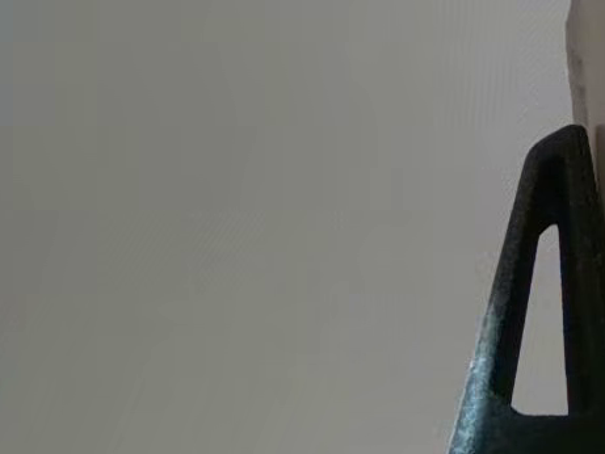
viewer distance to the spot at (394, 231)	24.2cm
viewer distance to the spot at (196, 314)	25.0cm
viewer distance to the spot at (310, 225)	23.8cm
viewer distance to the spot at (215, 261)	24.1cm
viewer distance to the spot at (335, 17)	20.6cm
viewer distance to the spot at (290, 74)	21.3cm
